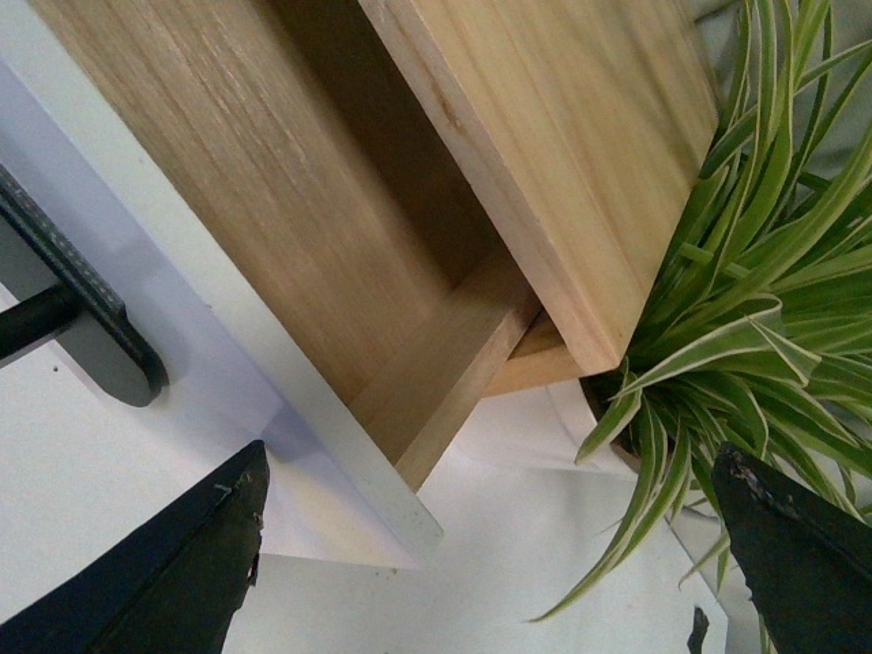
From the hand's current position, the striped-leaf plant near (736, 301) is to the right.
The fingertips would come level with the striped-leaf plant near (736, 301) after a forward move of 13 centimetres.
